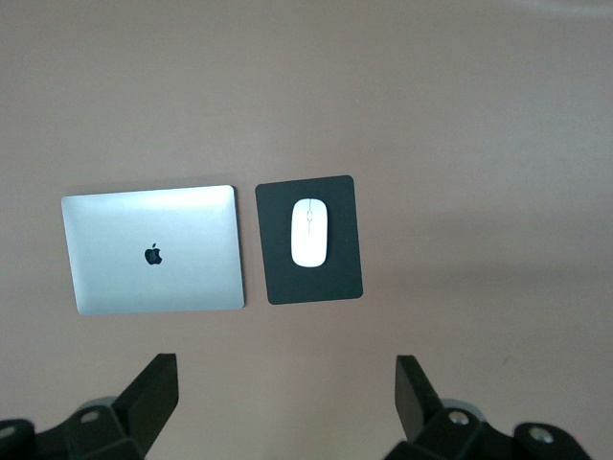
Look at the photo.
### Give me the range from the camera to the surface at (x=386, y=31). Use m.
0.582 m.

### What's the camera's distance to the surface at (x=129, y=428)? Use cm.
11.6 cm.

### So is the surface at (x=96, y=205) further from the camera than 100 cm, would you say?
No.

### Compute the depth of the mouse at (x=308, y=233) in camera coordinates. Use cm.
61.1 cm.

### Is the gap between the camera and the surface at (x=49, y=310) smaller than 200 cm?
Yes.

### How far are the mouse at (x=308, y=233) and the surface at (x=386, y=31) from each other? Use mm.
343 mm.

